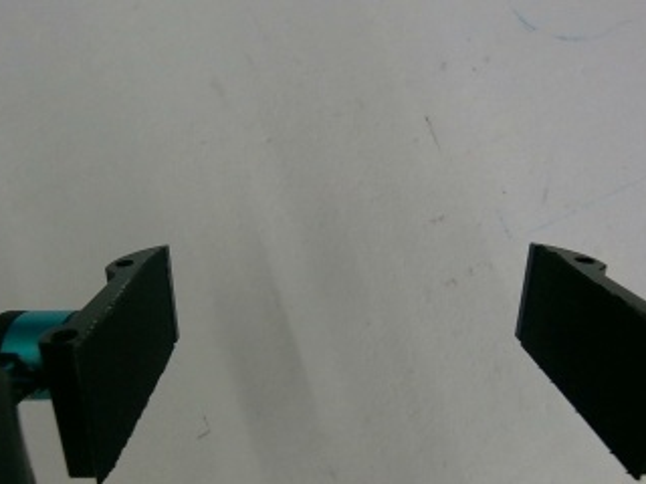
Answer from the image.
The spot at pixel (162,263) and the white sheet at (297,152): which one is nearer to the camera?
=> the spot at pixel (162,263)
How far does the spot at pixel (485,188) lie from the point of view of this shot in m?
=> 0.199 metres
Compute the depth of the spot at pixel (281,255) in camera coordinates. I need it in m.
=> 0.180 metres
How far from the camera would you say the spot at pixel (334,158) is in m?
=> 0.189 metres
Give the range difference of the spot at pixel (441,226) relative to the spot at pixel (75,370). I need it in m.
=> 0.133 metres
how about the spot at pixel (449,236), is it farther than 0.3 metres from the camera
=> no
